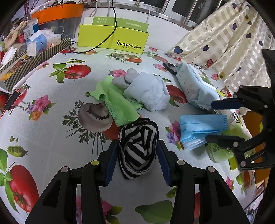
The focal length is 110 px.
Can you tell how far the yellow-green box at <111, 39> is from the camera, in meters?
0.31 m

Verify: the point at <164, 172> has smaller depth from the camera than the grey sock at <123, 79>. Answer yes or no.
yes

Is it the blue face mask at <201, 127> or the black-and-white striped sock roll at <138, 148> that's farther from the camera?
the blue face mask

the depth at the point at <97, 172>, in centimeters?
7 cm

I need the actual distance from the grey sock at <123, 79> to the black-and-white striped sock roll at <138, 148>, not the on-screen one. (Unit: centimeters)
10 cm

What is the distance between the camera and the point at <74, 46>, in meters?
0.30 m

